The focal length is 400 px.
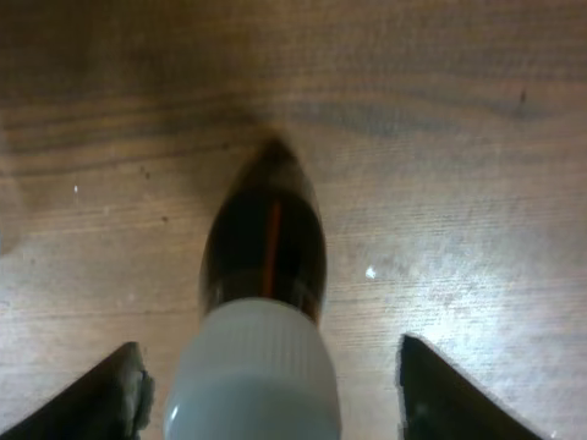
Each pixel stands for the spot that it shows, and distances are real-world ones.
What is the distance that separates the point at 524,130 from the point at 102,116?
16.3 centimetres

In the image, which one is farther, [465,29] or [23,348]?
[23,348]

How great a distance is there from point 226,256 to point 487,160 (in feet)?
0.386

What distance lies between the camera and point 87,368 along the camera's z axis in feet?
0.636

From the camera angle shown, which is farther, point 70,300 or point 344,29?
point 70,300

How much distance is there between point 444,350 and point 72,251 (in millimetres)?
178

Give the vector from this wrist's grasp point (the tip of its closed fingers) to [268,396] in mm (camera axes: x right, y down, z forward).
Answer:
(6, -8, -35)

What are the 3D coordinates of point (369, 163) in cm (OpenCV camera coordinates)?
(3.0, -2.3, 16.1)

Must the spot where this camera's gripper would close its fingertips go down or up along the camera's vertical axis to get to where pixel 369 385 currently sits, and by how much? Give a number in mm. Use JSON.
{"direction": "down", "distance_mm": 47}

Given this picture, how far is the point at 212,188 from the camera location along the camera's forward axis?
162mm

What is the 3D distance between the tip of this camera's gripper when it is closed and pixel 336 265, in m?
0.088

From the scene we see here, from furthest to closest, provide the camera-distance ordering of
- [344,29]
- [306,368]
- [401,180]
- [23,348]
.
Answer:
[23,348] → [401,180] → [344,29] → [306,368]

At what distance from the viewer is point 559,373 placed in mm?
199

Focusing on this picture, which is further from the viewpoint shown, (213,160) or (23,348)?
(23,348)

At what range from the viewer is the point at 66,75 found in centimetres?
14.5

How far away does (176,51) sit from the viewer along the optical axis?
14.4 centimetres

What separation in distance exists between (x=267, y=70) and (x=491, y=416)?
12.6 centimetres

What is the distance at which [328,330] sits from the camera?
0.618 feet

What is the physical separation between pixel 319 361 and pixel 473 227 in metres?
0.127

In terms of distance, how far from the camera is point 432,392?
7.9cm

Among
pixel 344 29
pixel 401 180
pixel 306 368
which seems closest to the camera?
pixel 306 368

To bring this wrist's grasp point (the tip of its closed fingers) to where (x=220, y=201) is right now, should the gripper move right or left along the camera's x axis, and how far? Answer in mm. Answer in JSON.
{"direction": "left", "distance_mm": 21}

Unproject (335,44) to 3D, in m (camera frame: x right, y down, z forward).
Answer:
(0.015, -0.064, 0.145)

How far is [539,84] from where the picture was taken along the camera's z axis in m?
0.153

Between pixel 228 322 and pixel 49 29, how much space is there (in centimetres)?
13.8

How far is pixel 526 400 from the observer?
0.671 ft

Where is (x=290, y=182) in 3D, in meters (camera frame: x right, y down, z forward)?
(-0.002, -0.015, 0.162)
